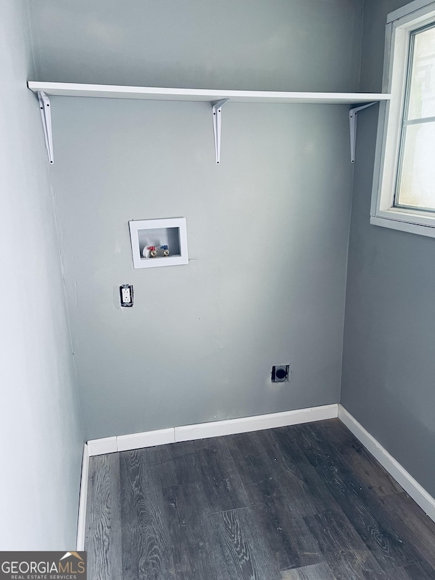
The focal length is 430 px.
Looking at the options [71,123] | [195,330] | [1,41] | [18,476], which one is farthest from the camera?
[195,330]

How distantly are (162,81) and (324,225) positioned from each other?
3.73ft

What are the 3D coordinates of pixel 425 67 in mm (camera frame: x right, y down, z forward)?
(916, -980, 1906)

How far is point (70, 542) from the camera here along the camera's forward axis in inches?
62.4

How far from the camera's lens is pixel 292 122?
2.26 meters

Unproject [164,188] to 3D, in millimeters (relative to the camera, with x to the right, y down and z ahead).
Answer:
(-267, -508, 2166)

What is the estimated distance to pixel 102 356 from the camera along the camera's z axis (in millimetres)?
2299

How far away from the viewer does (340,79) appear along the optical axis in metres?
2.27

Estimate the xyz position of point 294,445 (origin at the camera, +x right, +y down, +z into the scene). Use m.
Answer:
(0.44, 0.90, 2.49)

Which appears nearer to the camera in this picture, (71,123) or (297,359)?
(71,123)

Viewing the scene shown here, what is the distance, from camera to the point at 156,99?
6.62 feet

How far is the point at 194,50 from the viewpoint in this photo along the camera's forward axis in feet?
6.73

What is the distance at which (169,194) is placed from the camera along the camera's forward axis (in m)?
2.18

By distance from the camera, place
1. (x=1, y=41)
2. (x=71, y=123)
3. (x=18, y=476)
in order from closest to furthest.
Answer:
(x=18, y=476) → (x=1, y=41) → (x=71, y=123)

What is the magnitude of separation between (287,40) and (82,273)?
1.55m

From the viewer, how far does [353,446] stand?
2461mm

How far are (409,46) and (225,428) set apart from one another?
220cm

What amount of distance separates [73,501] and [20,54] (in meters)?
1.68

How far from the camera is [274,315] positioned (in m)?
2.50

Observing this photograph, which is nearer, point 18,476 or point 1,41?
point 18,476

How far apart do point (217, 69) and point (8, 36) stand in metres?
1.08

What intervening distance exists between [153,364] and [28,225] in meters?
1.23
